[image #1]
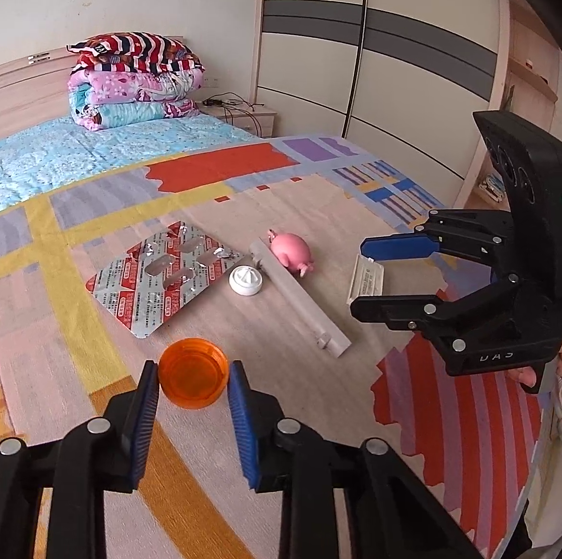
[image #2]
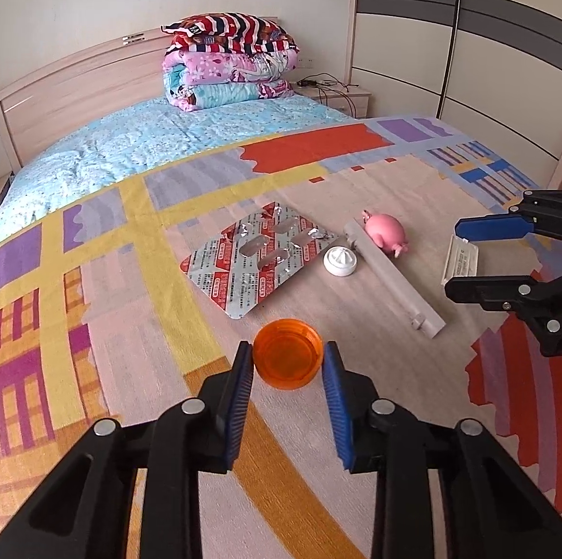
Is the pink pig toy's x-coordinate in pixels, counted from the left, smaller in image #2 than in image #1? No.
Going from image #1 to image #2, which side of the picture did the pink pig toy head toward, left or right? Right.
